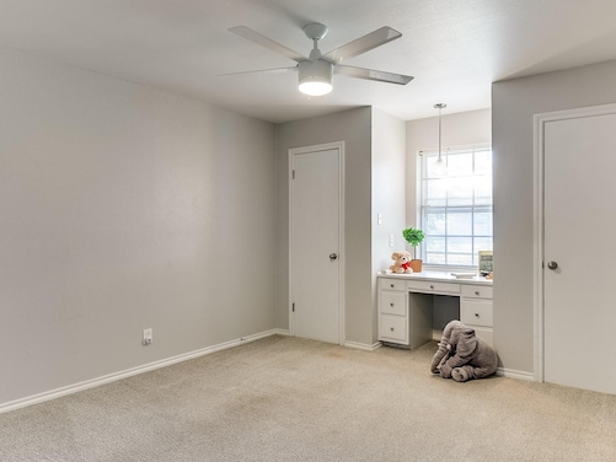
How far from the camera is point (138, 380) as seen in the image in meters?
3.61

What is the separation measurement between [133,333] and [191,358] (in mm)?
640

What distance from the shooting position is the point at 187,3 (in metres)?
2.43

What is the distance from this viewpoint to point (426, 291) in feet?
13.9

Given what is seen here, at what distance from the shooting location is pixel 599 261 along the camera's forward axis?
10.3 ft

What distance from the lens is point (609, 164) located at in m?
3.10

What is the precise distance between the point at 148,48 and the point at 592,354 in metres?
3.77

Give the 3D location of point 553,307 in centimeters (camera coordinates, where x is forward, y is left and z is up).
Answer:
(335, -186, -58)

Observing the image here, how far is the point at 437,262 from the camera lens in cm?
493

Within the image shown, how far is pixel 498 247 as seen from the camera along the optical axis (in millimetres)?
3603

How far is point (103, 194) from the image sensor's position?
3.57 m

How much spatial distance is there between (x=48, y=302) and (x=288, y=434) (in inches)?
75.6

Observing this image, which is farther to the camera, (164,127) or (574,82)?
(164,127)

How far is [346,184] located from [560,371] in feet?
8.15

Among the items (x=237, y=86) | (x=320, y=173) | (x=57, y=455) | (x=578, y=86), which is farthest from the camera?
(x=320, y=173)

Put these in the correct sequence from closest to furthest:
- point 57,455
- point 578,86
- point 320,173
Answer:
point 57,455, point 578,86, point 320,173

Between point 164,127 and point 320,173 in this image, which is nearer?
point 164,127

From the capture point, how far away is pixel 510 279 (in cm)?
355

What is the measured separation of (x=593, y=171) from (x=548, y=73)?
828mm

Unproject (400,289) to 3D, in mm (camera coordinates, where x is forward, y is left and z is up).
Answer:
(4379, -903, -569)

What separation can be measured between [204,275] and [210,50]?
83.7 inches

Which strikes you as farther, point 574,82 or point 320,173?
point 320,173

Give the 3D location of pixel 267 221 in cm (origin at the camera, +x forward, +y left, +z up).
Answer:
(509, 45, 10)
